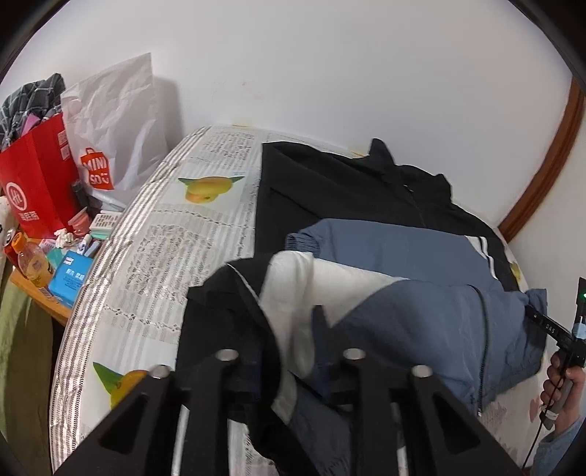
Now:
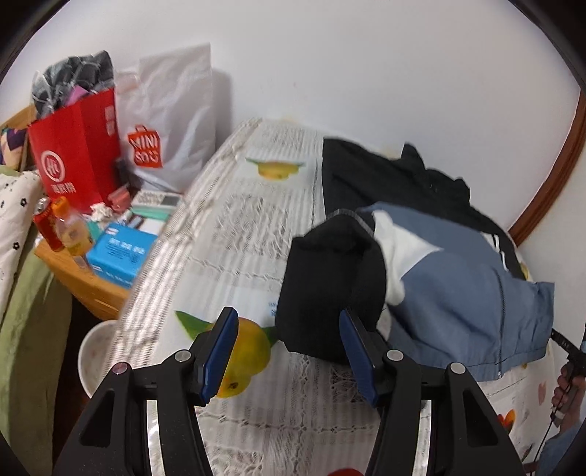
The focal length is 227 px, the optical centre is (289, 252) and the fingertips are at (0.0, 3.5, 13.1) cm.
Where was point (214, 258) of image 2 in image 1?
[127, 306]
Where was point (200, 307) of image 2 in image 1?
[113, 359]
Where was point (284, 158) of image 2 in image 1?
[222, 172]
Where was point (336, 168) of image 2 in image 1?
[276, 181]
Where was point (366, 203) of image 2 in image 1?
[311, 220]
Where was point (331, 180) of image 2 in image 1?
[267, 196]
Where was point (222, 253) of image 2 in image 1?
[135, 300]
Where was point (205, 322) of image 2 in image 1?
[117, 374]
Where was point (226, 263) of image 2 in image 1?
[138, 311]
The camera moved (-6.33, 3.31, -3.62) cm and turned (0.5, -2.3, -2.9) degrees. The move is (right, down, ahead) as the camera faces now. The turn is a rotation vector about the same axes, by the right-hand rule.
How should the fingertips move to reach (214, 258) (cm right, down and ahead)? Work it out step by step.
In image 1: (127, 306)
Lens distortion: too large to triangulate
Depth by eye ≈ 18.6 cm
Right of the camera ≈ -6.4 cm
Down from the camera ≈ 0.5 cm
From the fingertips = (right, down, depth) - fingertips = (-6.4, 0.5, 18.6) - (0.0, 3.5, 13.1) = (-6.4, -3.0, 5.5) cm
Between the fingers? no
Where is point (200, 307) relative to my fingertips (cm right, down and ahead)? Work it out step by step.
In image 1: (113, 359)
Lens distortion: too large to triangulate
Depth by eye ≈ 15.6 cm
Right of the camera ≈ -6.6 cm
Down from the camera ≈ 4.1 cm
From the fingertips = (right, down, depth) - fingertips = (-6.6, 4.1, 15.6) - (0.0, 3.5, 13.1) = (-6.6, 0.6, 2.5) cm
Between the fingers? no
